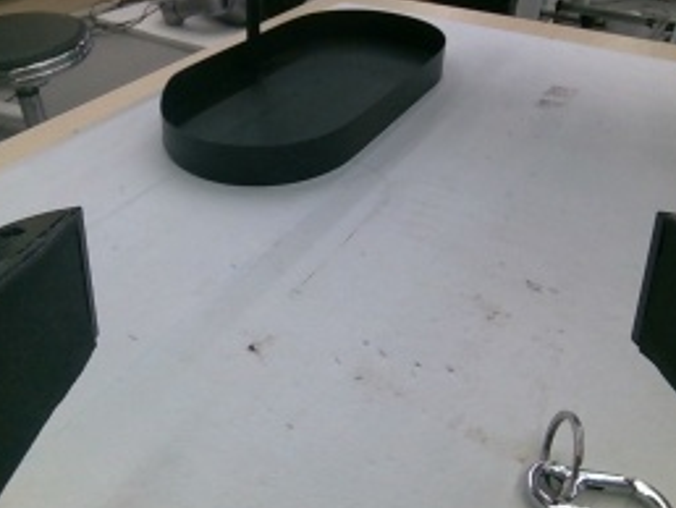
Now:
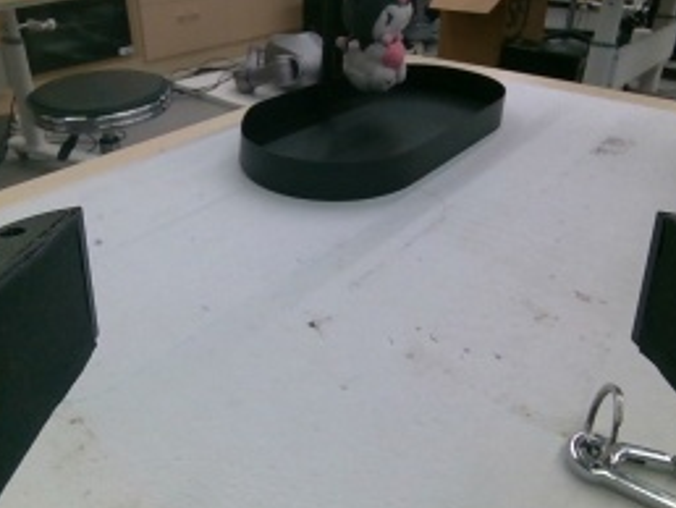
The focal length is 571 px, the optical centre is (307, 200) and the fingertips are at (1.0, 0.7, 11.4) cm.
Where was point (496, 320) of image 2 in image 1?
[446, 324]
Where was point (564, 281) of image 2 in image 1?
[514, 269]
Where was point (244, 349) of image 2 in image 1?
[179, 387]
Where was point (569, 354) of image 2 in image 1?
[523, 360]
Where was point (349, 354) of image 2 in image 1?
[294, 382]
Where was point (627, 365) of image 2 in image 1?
[582, 367]
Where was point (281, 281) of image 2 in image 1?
[216, 294]
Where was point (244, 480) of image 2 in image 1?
out of view
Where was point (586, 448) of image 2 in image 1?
[545, 478]
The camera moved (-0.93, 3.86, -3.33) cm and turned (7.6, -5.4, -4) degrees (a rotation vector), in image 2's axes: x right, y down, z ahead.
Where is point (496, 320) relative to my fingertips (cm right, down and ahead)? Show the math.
Same point in image 1: (446, 324)
Lens distortion: small
With the camera's turn undone = (446, 324) rotated by (-7.6, 5.4, 4) degrees = (499, 423)
Parallax in y = 423 - 320 = 103 px
Pixels from centre = 423 - 200 = 223 px
Depth = (focal length × move down - pixels from centre × move ahead) / parallax = (571 × 3.86 - 223 × (-3.33)) / 103 = (2204.06 - (-742.59)) / 103 = 2946.65 / 103 = 28.6 cm
Right of the camera = (x - centre x) × depth / focal length = (496 - 307) × 28.6 / 571 = 9.5 cm
Down from the camera = (y - centre y) × depth / focal length = (320 - 200) × 28.6 / 571 = 6.0 cm
From the fingertips = (right, down, depth) - fingertips = (9.5, 6.0, 28.6) - (1.0, 0.7, 11.4) = (8.5, 5.3, 17.2) cm
Would closing now pinch that exact spot? no
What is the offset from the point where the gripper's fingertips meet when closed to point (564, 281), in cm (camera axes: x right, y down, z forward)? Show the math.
Same point in image 1: (514, 269)
Lens distortion: small
With the camera's turn undone = (514, 269) rotated by (-7.6, 5.4, 4) degrees = (576, 369)
Parallax in y = 369 - 281 = 88 px
Pixels from centre = 369 - 200 = 169 px
Depth = (focal length × move down - pixels from centre × move ahead) / parallax = (571 × 3.86 - 169 × (-3.33)) / 88 = (2204.06 - (-562.77)) / 88 = 2766.83 / 88 = 31.4 cm
Right of the camera ≈ 14.3 cm
Down from the camera ≈ 4.5 cm
From the fingertips = (right, down, depth) - fingertips = (14.3, 4.5, 31.4) - (1.0, 0.7, 11.4) = (13.3, 3.8, 20.0) cm
Would closing now pinch that exact spot? no
